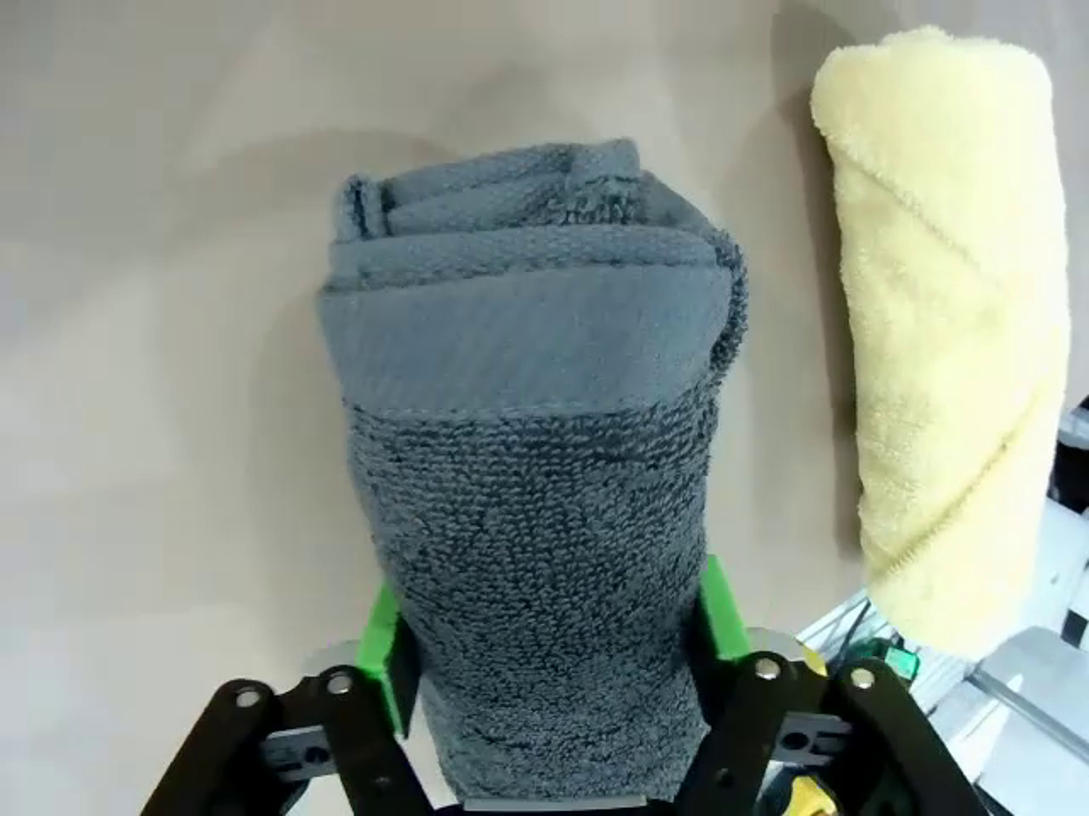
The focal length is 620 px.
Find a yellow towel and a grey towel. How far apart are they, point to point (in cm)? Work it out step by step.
Yellow towel: pixel (931, 119), depth ≈ 12.8 cm
Grey towel: pixel (535, 310), depth ≈ 8.5 cm
Offset across the image ≈ 12.3 cm
Depth offset = 12.8 - 8.5 = 4.3 cm
Total distance = sqrt(offset across the image^2 + depth offset^2) = sqrt(12.3^2 + 4.3^2) = 13.0 cm
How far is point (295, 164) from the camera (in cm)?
13.0
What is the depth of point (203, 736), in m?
0.081
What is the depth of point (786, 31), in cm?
16.3
